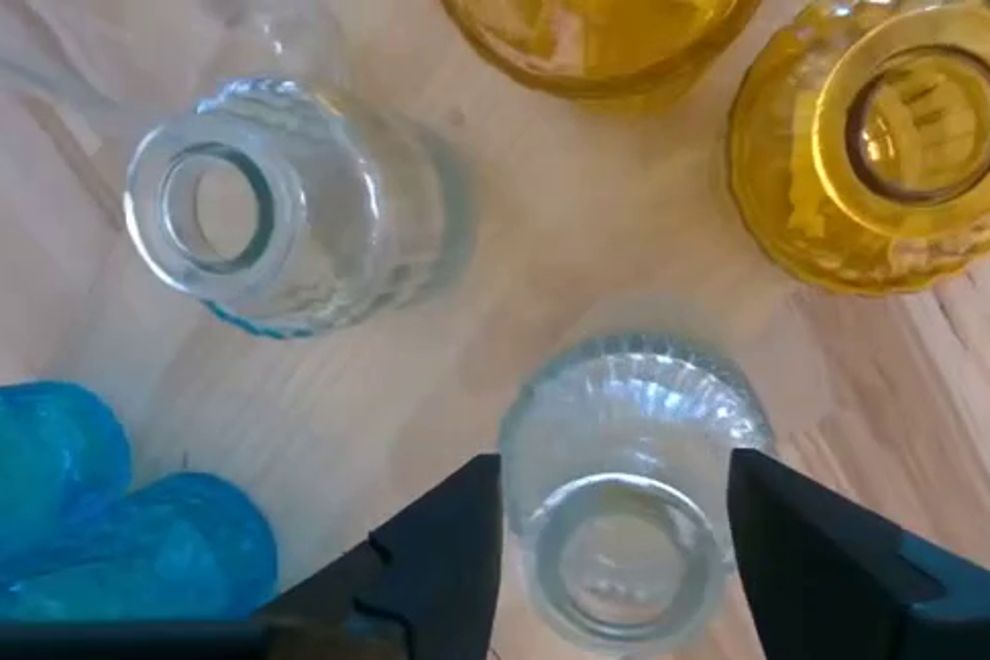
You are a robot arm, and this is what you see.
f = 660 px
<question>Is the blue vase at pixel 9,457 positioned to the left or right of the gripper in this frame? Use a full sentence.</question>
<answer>The side of the gripper that the blue vase at pixel 9,457 is on is the left.</answer>
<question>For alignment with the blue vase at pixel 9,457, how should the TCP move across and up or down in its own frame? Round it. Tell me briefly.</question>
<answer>It's 0.19 m left and 0.05 m down.</answer>
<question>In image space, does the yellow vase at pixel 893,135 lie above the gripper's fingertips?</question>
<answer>Yes.</answer>
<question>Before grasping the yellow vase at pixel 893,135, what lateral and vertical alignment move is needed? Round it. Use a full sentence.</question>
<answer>In the plane perpendicular to the gripper's axis, the tool must move to align with the yellow vase at pixel 893,135 by 0.05 m right and 0.05 m up.</answer>
